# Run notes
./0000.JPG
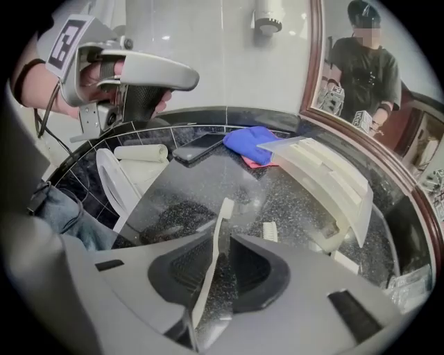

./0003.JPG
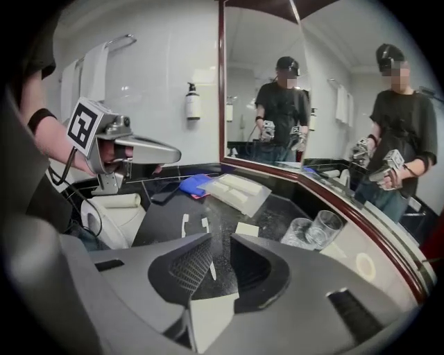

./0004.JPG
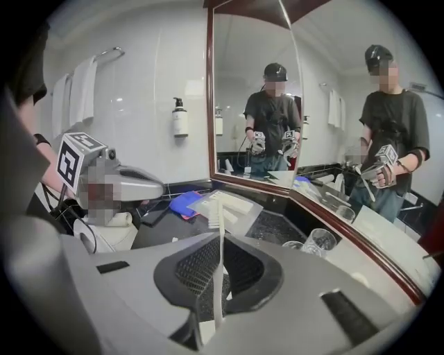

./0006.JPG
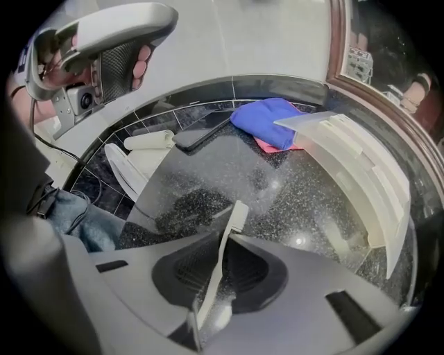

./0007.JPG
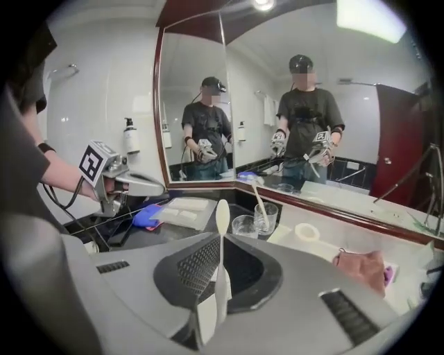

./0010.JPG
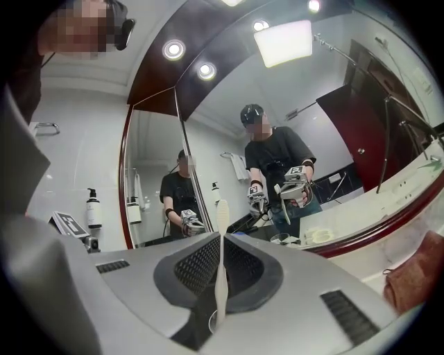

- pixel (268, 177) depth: 0.783 metres.
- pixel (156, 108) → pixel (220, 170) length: 0.825 metres.
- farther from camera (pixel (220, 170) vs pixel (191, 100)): Pixel (220, 170).
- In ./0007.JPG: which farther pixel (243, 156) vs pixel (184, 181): Pixel (243, 156).
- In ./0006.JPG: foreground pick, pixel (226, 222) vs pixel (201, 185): Pixel (226, 222).
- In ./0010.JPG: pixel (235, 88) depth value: 0.932 metres.
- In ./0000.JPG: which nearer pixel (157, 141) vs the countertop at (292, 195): The countertop at (292, 195).
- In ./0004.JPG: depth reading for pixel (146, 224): 0.365 metres.
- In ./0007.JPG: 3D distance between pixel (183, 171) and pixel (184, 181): 0.053 metres.
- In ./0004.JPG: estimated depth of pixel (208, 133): 0.470 metres.
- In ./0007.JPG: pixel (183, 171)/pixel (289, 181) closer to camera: Pixel (183, 171).
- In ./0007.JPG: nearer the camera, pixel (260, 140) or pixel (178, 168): Pixel (178, 168).
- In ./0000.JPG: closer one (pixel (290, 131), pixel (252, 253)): Pixel (252, 253).
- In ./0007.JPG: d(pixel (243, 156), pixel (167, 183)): 0.689 metres.
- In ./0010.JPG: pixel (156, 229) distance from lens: 1.289 metres.
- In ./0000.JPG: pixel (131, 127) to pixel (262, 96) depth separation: 0.149 metres.
